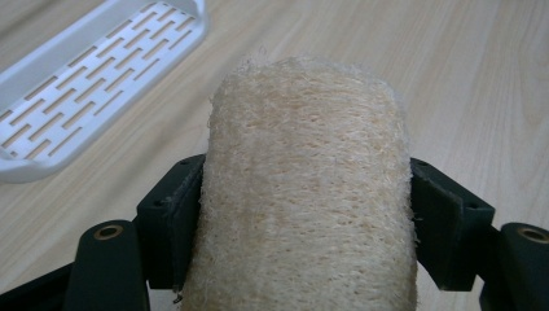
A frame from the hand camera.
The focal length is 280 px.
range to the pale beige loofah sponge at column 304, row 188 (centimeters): 5.4
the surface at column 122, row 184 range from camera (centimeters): 14.9
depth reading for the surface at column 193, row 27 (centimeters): 19.5
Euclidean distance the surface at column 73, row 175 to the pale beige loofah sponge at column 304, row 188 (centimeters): 15.1
